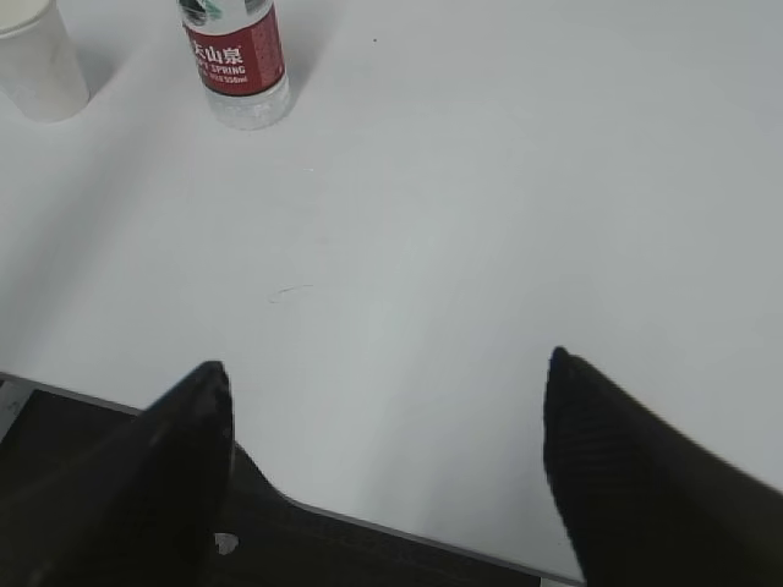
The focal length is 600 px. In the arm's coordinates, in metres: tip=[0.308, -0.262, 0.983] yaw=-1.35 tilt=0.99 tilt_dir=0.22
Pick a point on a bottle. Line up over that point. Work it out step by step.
Bottle: pixel (237, 60)
Going straight down, the gripper lands at: (380, 550)
Gap right in the image ≈ -0.098 m
Gap up in the image ≈ 0.303 m
Image right, in the arm's axes = (cos(yaw), sin(yaw)) = (cos(-1.35), sin(-1.35)) = (0.219, -0.976)
Image up, in the arm's axes = (-sin(yaw), cos(yaw)) = (0.976, 0.219)
Move = gap right × image right + gap up × image up = -0.098 × (0.219, -0.976) + 0.303 × (0.976, 0.219) = (0.274, 0.162) m
Goal = tip + move = (0.308, -0.262) + (0.274, 0.162) = (0.582, -0.100) m
Distance to move = √(0.274² + 0.162²) = 0.318 m
Lined up to begin with (within 0.02 m)? 0.318 ≥ 0.02, so no
